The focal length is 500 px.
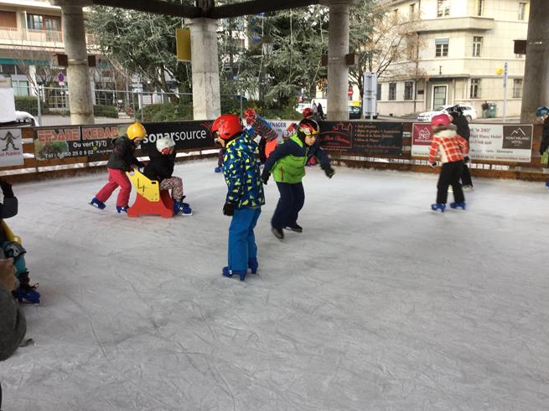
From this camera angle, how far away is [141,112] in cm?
2044

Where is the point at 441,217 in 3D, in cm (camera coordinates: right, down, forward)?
(266, 19, 800)

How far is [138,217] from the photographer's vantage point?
805cm

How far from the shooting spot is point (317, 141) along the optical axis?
12957mm

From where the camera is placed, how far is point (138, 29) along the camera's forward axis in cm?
2400

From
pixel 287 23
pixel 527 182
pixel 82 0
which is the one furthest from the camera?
pixel 287 23

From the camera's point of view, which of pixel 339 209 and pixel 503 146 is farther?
pixel 503 146

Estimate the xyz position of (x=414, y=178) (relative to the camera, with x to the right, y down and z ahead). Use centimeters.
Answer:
(334, -64, 1197)

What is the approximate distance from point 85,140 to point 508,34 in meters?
43.7

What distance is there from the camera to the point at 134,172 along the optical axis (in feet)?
26.1

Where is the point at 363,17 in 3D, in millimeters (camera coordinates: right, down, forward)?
(4557, -9676, 25653)

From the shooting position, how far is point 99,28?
24.6 metres

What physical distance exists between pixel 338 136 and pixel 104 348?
1106 cm

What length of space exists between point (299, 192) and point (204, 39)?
38.7ft

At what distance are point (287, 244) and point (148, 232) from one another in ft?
6.70

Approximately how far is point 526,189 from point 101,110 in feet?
67.4

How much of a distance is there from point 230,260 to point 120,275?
1217 mm

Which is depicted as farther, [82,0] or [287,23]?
[287,23]

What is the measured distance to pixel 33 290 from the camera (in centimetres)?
465

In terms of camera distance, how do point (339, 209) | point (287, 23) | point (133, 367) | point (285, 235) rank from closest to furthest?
point (133, 367)
point (285, 235)
point (339, 209)
point (287, 23)

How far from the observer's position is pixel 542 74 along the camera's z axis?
11421 mm

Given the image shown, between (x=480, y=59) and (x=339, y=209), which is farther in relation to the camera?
(x=480, y=59)

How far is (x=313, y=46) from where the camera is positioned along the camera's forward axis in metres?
23.8
